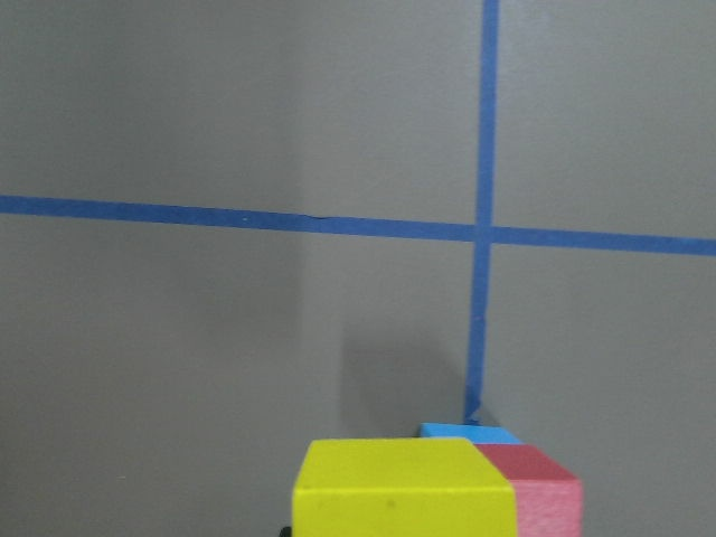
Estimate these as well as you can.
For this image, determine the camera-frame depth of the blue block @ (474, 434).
11.2 inches
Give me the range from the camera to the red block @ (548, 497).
8.0 inches
